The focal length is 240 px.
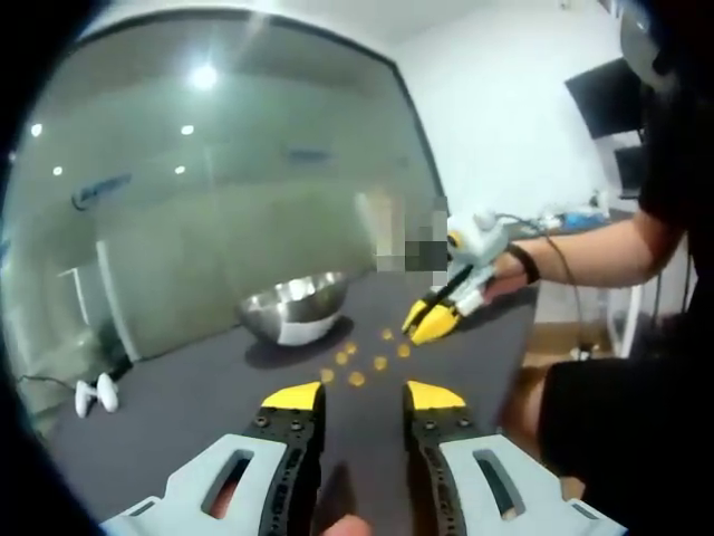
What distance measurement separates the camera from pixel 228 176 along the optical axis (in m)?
0.648

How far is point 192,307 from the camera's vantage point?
0.571m

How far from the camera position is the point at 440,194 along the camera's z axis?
1492 mm

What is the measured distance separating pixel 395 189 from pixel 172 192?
1035mm

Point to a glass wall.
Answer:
(223, 201)

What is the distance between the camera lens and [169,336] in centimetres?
50.9

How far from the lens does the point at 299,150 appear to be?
83.4cm

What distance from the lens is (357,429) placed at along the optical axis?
164 millimetres

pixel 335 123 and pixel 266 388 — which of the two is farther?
pixel 335 123

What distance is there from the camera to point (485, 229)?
0.266 meters

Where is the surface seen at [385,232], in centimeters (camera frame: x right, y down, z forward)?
(10.5, -18.9, 113.7)

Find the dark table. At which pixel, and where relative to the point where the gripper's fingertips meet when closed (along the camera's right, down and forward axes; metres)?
[200, 413], offset (-0.201, 0.126, 0.076)

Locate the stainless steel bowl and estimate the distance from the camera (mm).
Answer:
(296,306), 309 mm

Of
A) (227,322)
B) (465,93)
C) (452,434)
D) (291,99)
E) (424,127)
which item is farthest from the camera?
(424,127)

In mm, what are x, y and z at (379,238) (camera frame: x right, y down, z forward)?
(76, -158, 1113)

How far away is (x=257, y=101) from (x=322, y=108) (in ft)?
1.082

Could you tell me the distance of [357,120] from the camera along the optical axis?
41.02 inches

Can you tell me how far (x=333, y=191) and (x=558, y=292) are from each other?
1.434 metres

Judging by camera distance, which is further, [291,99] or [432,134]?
[432,134]

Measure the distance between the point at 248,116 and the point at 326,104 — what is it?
16.26 inches
